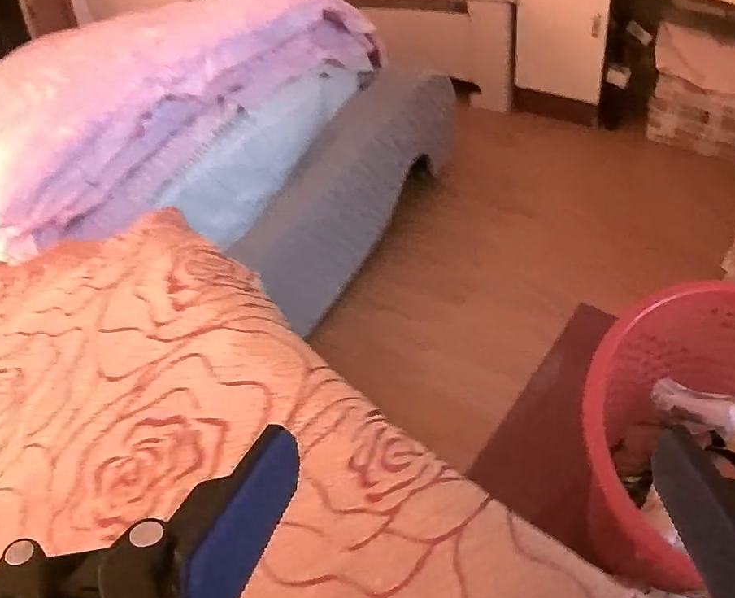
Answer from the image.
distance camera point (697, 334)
about 28.9 centimetres
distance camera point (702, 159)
about 121.5 centimetres
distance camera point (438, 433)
about 85.0 centimetres
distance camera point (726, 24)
about 106.9 centimetres
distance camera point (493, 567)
about 15.7 centimetres
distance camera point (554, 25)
about 122.6 centimetres
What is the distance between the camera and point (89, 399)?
about 24.2 centimetres
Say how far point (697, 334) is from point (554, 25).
about 128.1 centimetres
